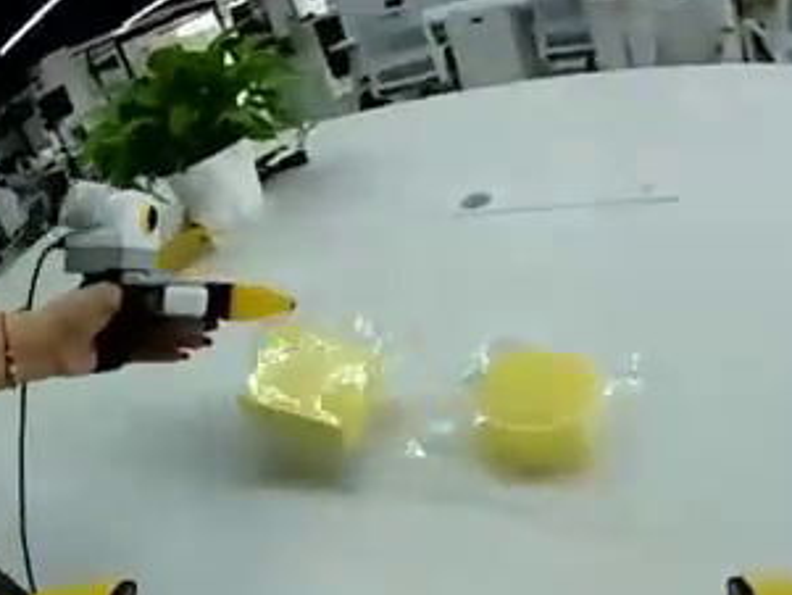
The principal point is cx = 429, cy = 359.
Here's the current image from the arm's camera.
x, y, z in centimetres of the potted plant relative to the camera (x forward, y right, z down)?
[68.1, -34.7, -30.2]

